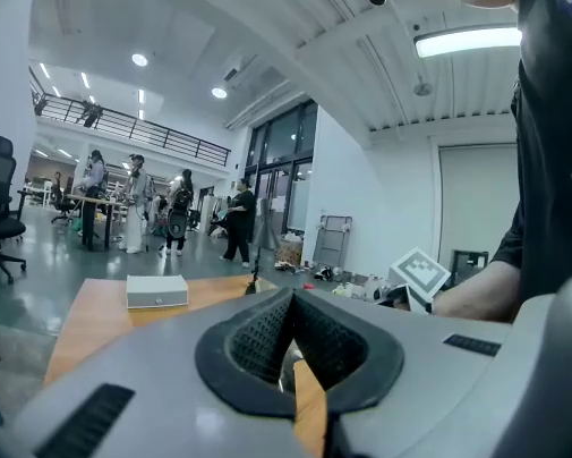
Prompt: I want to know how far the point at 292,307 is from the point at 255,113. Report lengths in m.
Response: 5.95

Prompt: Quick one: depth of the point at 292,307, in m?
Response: 0.10

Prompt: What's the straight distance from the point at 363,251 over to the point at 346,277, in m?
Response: 0.51

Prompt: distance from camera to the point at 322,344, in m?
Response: 0.08

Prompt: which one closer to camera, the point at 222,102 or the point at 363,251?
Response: point at 363,251

